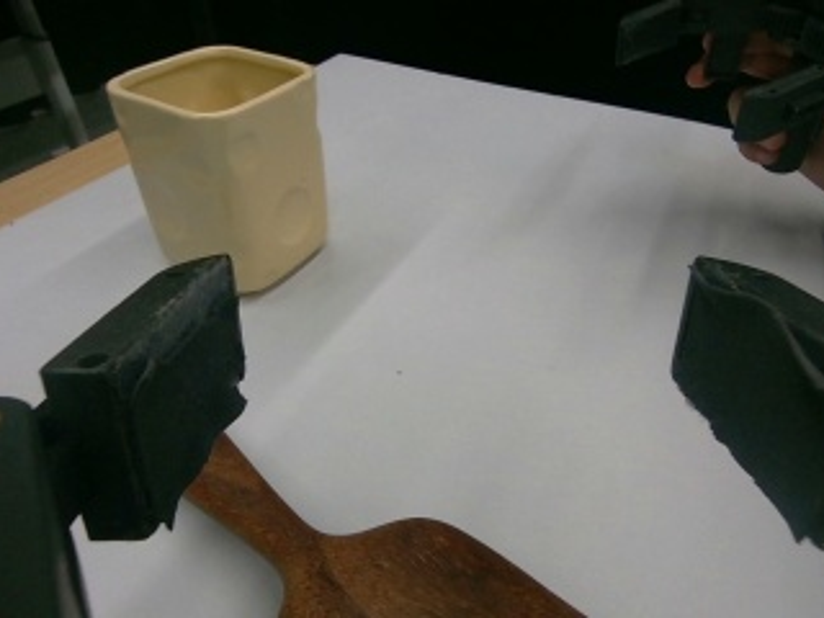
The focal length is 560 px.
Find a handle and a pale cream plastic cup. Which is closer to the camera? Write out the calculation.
Handle: pixel (233, 493), depth ≈ 20.3 cm
Pale cream plastic cup: pixel (233, 142), depth ≈ 25.6 cm
Depths: 20.3 < 25.6
Answer: handle
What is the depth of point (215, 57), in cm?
30.6
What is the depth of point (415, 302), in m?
0.32
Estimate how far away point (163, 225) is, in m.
0.31
